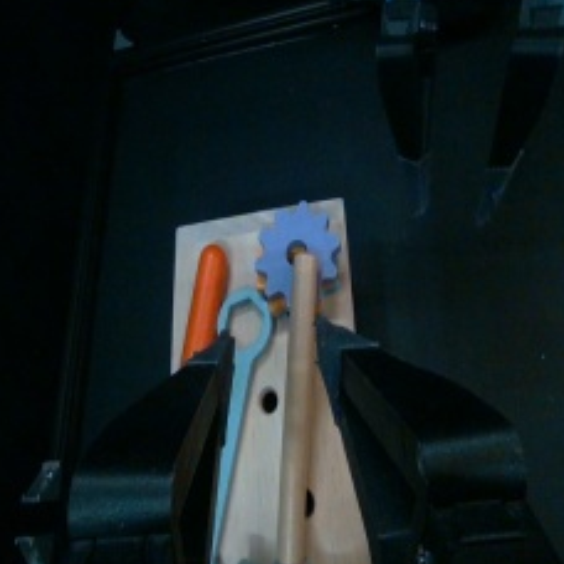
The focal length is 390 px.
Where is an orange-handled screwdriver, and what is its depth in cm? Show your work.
Location: (213, 270)
Opposite edges: (191, 302), (218, 307)
Size in the image = sqrt((218 - 191)**2 + (307 - 302)**2) = 27 px
Actual size ~ 1.8 cm
Distance = focal length * actual size / size in the image = 390 * 1.8 / 27 = 26.0 cm
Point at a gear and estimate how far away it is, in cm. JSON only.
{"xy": [307, 226], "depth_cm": 24.8}
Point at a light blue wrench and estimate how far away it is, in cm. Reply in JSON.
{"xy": [243, 357], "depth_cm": 25.2}
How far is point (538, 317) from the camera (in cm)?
34.2
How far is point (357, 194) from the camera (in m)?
0.413
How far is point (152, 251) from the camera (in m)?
0.450
